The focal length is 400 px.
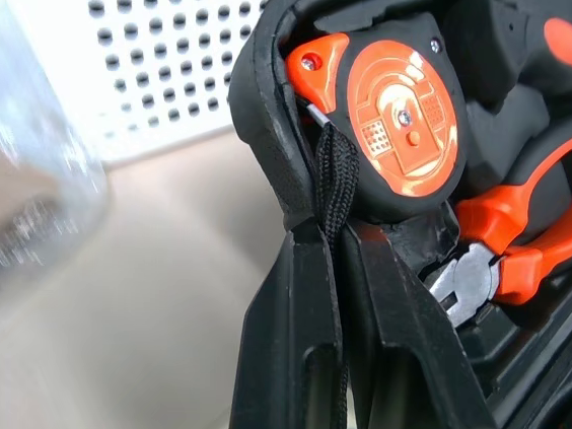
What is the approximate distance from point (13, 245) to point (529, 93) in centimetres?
22.8

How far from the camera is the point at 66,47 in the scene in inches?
8.14

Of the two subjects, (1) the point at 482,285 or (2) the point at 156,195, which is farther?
(2) the point at 156,195

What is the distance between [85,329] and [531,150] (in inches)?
7.92

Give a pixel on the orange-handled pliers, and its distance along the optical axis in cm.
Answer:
(510, 261), 14.0 cm

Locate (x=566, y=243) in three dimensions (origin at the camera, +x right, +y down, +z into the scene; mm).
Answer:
(107, 11, 149)

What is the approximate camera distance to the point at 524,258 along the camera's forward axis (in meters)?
0.14

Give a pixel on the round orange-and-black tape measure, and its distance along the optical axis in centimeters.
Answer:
(405, 118), 10.8 centimeters

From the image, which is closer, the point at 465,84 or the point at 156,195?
the point at 465,84

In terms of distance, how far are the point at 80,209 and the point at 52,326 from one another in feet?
0.20

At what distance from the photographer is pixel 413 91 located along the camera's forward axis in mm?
111

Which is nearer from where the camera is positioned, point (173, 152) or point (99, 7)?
point (99, 7)

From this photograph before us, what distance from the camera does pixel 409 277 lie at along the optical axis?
7.0 cm

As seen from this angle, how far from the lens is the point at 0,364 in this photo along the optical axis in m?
0.17

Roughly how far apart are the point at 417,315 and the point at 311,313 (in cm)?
1.7

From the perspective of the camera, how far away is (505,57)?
12.0 centimetres

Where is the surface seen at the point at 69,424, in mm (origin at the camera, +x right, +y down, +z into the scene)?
(-81, 79, 153)

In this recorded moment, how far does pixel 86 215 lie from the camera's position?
215 mm

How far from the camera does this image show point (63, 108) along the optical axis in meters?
0.23
